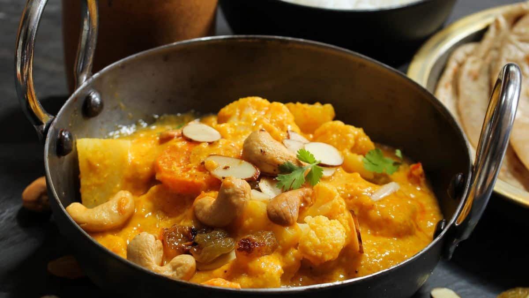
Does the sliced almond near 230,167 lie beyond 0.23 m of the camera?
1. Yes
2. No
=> 1.
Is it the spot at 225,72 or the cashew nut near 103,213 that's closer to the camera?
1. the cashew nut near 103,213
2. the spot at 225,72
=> 1.
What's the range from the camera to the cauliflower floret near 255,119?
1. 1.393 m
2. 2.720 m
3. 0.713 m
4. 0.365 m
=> 4.
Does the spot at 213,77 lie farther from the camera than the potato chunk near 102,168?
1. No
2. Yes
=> 2.
